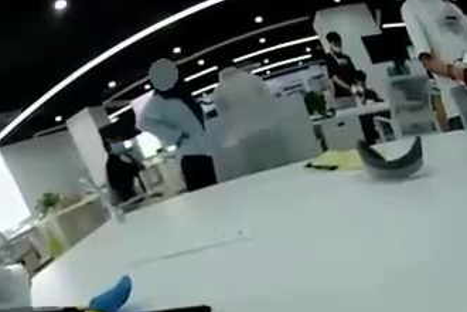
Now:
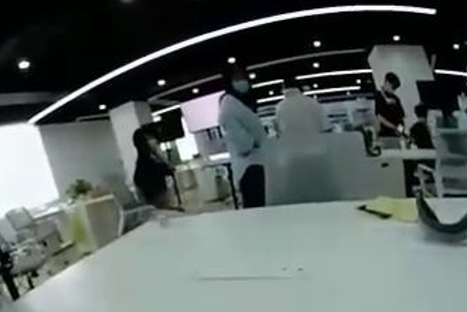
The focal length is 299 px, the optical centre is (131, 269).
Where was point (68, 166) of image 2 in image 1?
[35, 182]
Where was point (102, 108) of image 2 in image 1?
[58, 120]
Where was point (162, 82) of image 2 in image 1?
[112, 84]
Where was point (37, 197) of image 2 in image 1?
[10, 218]
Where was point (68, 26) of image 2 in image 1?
[11, 45]
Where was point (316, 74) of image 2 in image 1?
[264, 50]
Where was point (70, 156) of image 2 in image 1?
[35, 172]
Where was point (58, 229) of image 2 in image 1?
[34, 245]
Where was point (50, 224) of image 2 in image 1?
[25, 242]
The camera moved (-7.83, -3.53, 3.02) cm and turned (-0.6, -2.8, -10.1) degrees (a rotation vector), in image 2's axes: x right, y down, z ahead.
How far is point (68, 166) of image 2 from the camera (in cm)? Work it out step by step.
Match in image 1: (35, 182)
Lens distortion: too large to triangulate
Estimated depth ≈ 559.1 cm
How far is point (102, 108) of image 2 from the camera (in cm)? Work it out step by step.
Match in image 1: (58, 120)
Lens distortion: too large to triangulate
Estimated depth ≈ 581.7 cm
